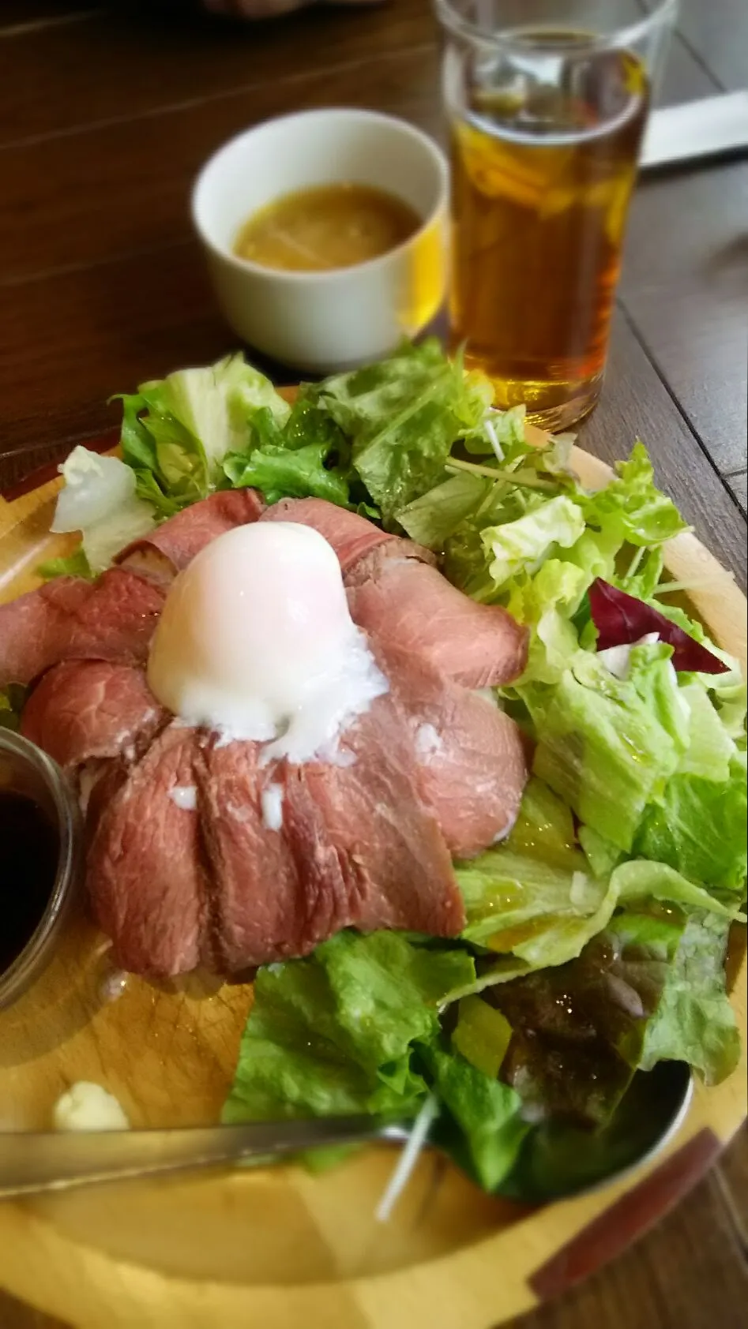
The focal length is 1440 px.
What's the camera depth reading for the green lettuce leaf at x=371, y=1046?
A: 136.2 cm B: 49.2 cm C: 81.8 cm D: 29.5 cm
=> D
At what distance from the camera does the white ceramic cup appear?
A: 38.9 cm B: 19.5 cm
=> A
Give the depth of the poached egg relative to the camera.
A: 52.0 cm B: 10.3 cm C: 30.3 cm D: 17.7 cm
=> C
Estimate how far from the lens point x=342, y=2 is.
A: 55.7 cm B: 27.5 cm C: 39.2 cm
=> A
